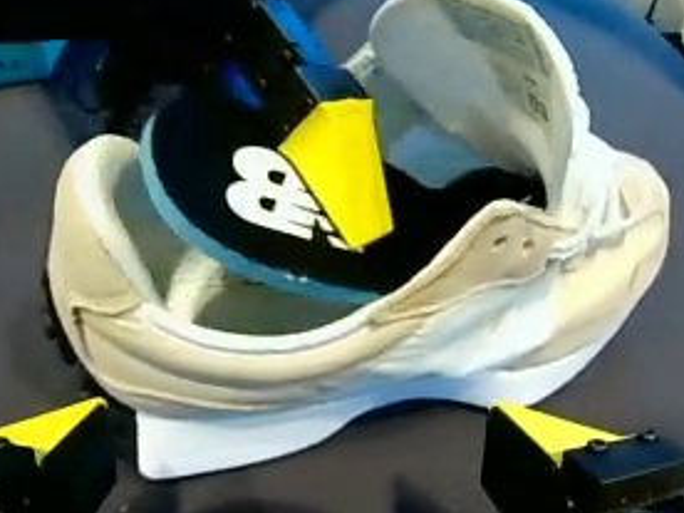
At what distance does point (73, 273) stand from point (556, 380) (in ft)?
0.622

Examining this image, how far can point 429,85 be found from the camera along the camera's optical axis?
17.2 cm

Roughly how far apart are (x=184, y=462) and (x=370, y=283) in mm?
100

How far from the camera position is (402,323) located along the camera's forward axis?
142 millimetres

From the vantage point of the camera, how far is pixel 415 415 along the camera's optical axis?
21.4 cm

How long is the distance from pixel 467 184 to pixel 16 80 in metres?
0.335

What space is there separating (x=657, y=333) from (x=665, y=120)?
0.237 meters

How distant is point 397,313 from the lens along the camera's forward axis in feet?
0.459

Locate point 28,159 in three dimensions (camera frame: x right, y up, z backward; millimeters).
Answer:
(-193, 57, -279)

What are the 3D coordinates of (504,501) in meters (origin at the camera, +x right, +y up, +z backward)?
(0.035, -0.052, -0.099)

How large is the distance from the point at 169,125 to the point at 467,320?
101mm

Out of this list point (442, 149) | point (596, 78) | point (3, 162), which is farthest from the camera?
point (596, 78)

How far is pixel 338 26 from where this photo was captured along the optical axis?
0.408m

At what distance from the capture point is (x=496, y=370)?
0.190 meters

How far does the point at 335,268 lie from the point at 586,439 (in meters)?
0.076

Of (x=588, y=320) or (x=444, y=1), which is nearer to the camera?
(x=444, y=1)

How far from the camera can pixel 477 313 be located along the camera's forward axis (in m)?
0.154

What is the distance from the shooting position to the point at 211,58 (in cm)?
15.4

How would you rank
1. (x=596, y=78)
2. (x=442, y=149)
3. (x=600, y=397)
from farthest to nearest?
(x=596, y=78) → (x=600, y=397) → (x=442, y=149)

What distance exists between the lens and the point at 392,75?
17.5 centimetres

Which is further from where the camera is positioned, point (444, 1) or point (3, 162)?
point (3, 162)

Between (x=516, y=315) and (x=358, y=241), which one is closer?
(x=358, y=241)

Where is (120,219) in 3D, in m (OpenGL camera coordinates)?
(-0.056, 0.009, -0.125)
